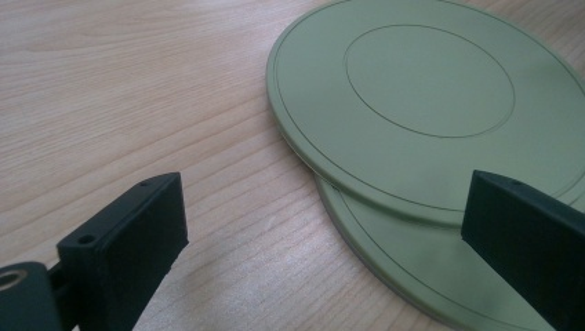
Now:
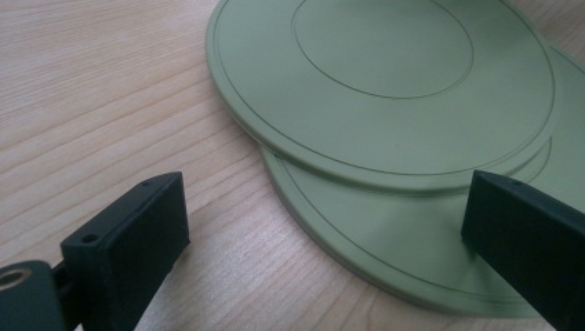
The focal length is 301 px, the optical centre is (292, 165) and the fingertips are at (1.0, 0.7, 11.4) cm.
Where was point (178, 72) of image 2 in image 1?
[238, 104]
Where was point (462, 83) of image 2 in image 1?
[504, 125]
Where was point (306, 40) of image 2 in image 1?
[357, 79]
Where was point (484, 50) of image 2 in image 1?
[526, 94]
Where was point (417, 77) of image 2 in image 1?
[460, 118]
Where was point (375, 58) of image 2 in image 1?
[421, 98]
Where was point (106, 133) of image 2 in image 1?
[177, 159]
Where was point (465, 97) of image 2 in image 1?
[508, 139]
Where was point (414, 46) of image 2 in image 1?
[457, 88]
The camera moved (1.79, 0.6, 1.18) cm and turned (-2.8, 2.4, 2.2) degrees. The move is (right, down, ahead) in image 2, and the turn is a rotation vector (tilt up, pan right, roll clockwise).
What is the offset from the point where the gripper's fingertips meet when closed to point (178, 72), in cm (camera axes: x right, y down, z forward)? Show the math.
In image 1: (238, 104)
Lens distortion: small
Without the rotation = (238, 104) rotated by (2.8, -2.4, -2.2) degrees = (222, 90)
Shift in x = 222 - 178 = 44 px
Pixels from centre = 222 - 292 = -70 px
Depth = (focal length * move right - pixels from centre * move ahead) / shift = (301 * 1.79 - (-70) * 1.18) / 44 = (538.79 - (-82.6)) / 44 = 621.39 / 44 = 14.1 cm
Right of the camera = (x - centre x) * depth / focal length = (178 - 292) * 14.1 / 301 = -5.3 cm
Down from the camera = (y - centre y) * depth / focal length = (72 - 165) * 14.1 / 301 = -4.4 cm
Offset = (right, down, depth) - fingertips = (-5.3, -4.4, 14.1) - (1.0, 0.7, 11.4) = (-6.3, -5.1, 2.7) cm
Would the fingertips close on that exact spot? no
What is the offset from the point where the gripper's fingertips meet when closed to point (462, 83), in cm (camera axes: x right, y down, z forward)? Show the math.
In image 1: (504, 125)
Lens distortion: small
Without the rotation = (504, 125) rotated by (2.8, -2.4, -2.2) degrees = (485, 104)
Shift in x = 485 - 462 = 23 px
Pixels from centre = 485 - 292 = 193 px
Depth = (focal length * move right - pixels from centre * move ahead) / shift = (301 * 1.79 - 193 * 1.18) / 23 = (538.79 - 227.74) / 23 = 311.05 / 23 = 13.5 cm
Right of the camera = (x - centre x) * depth / focal length = (462 - 292) * 13.5 / 301 = 7.6 cm
Down from the camera = (y - centre y) * depth / focal length = (83 - 165) * 13.5 / 301 = -3.7 cm
Offset = (right, down, depth) - fingertips = (7.6, -3.7, 13.5) - (1.0, 0.7, 11.4) = (6.6, -4.4, 2.1) cm
Would the fingertips close on that exact spot? no
